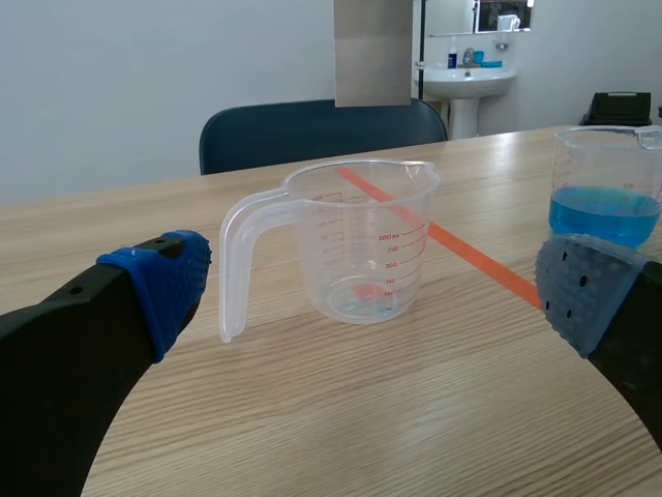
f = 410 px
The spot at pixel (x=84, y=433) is ten centimetres above the work surface.
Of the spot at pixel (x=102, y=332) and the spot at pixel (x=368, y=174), the spot at pixel (x=368, y=174) is lower.
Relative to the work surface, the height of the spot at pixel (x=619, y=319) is eleven centimetres.
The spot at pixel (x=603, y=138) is eight centimetres above the work surface.
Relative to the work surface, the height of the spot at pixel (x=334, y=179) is eight centimetres.
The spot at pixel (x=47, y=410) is eleven centimetres above the work surface.
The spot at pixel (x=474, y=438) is zero centimetres above the work surface.
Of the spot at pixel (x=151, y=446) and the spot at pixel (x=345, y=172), the spot at pixel (x=151, y=446) is lower.
